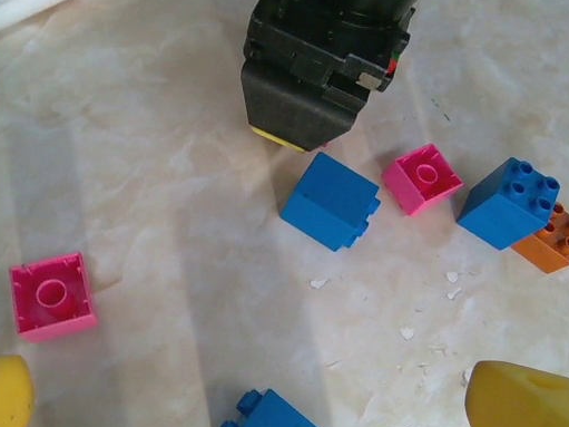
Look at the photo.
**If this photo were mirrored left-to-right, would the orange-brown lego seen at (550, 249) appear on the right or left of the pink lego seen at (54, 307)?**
Left

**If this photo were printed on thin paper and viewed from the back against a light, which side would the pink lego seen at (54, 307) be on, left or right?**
Right

